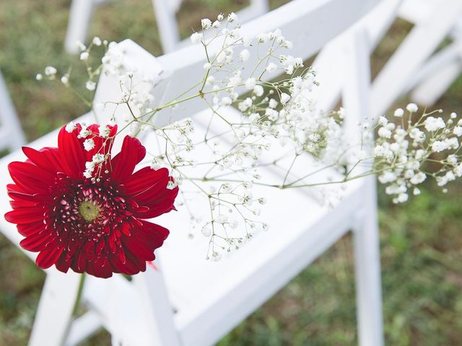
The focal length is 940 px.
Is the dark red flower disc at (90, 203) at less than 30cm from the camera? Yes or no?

no

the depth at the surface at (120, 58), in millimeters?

575mm

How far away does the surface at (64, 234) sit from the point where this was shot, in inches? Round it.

23in

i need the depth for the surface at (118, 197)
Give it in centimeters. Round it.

57cm

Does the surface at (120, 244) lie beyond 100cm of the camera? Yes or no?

no

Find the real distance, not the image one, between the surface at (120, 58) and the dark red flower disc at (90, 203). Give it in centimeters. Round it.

9cm

